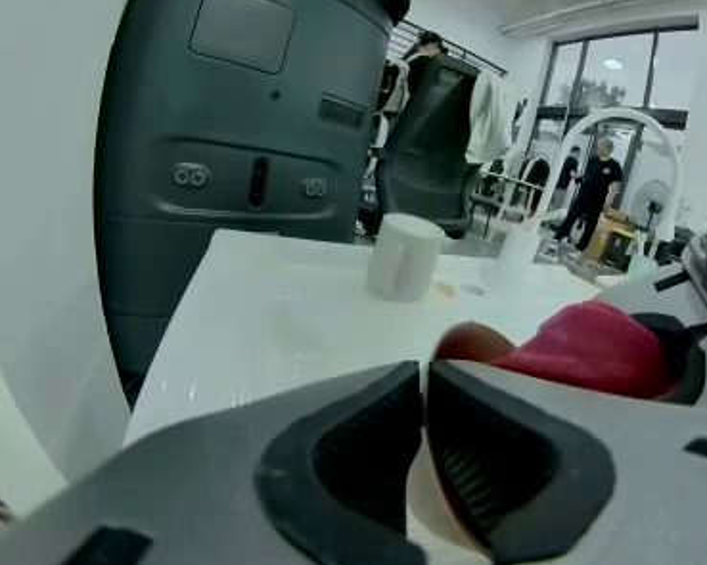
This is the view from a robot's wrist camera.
> Estimate depth: the tall dark grey machine at (251, 136). Report lengths in cm. No need to be exact. Answer in JSON.
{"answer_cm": 46}
> Which is closest to the camera between the spot at (182, 261) and the white cup at (407, 255)? Answer in JSON.
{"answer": "white cup at (407, 255)"}
> More than 260 cm between the camera and the spot at (529, 20)? Answer in JSON.
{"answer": true}
> How far away does the spot at (148, 257) sit from the point where this was shot? Report lengths in cm. No need to be exact. Answer in JSON.
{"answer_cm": 47}
> Is the separation between the spot at (227, 307) and the camera under 20 cm? Answer in JSON.
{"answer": false}
> Find the depth of the spot at (253, 56). Report lengths in cm. No need to be exact. Answer in JSON.
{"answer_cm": 39}
> For this image, determine the depth of the spot at (236, 23). Report lengths in cm. No need to be exact. Answer in JSON.
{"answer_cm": 35}
